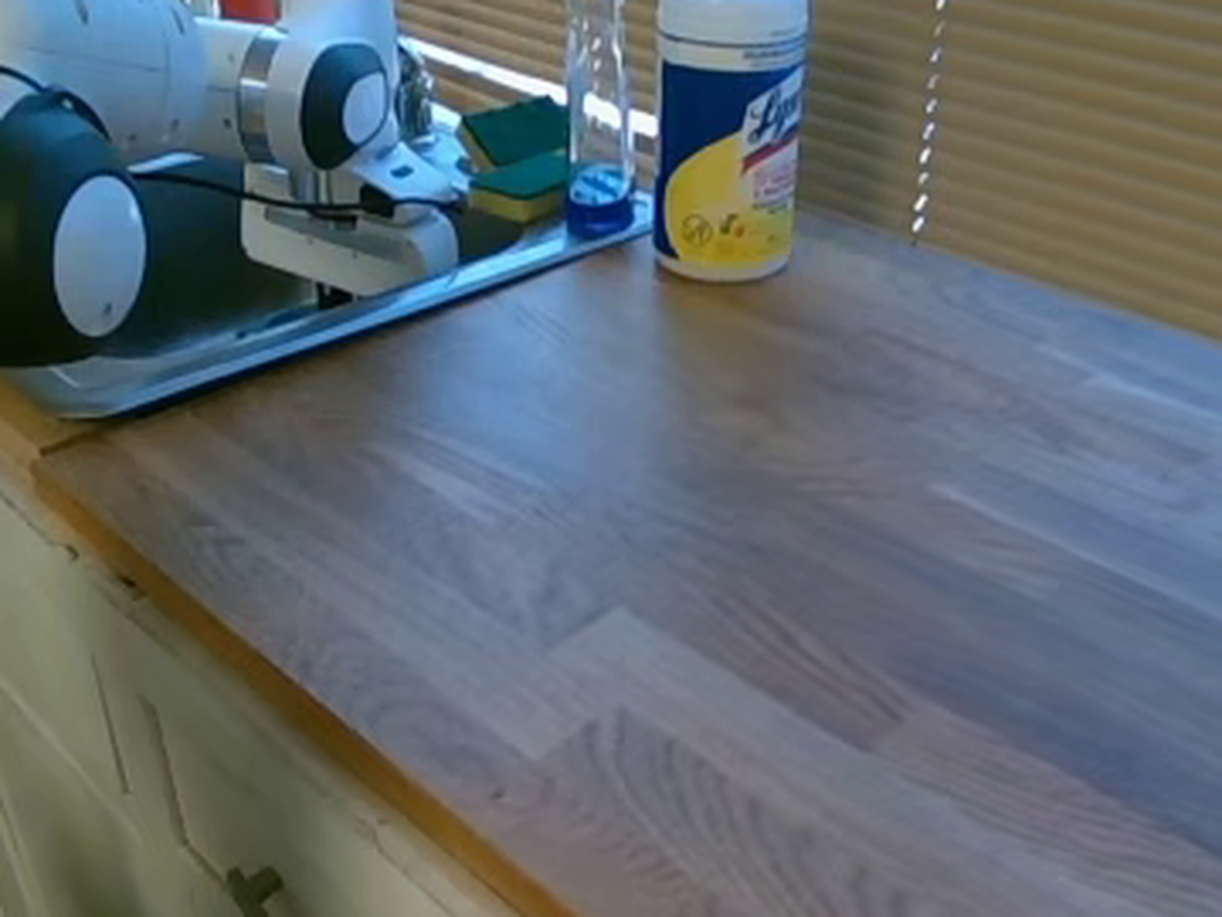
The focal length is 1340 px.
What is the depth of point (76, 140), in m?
0.546
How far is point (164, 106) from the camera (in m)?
0.676
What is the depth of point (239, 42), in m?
0.889
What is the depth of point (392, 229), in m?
1.007
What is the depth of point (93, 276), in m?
0.545
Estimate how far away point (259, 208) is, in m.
1.085
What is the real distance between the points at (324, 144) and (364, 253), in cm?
15.5
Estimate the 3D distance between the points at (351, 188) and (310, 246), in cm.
9.4
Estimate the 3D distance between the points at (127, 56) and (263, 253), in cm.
47.4
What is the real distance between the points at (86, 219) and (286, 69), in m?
0.376
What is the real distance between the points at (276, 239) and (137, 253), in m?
0.524
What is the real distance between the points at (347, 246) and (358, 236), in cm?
1.4
